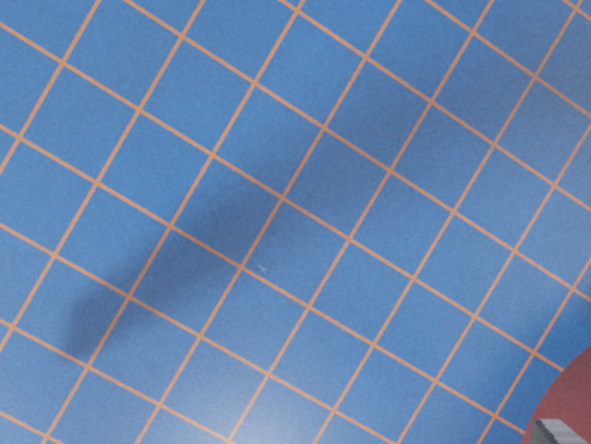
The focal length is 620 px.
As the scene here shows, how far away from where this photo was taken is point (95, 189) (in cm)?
13.1

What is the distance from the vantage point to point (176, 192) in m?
0.13

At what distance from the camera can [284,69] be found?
0.14 metres

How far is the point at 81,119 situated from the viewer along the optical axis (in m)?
0.13

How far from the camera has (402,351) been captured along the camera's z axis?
0.14 metres

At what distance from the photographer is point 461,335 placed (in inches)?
5.77

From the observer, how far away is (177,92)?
134mm

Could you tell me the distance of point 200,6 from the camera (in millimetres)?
134
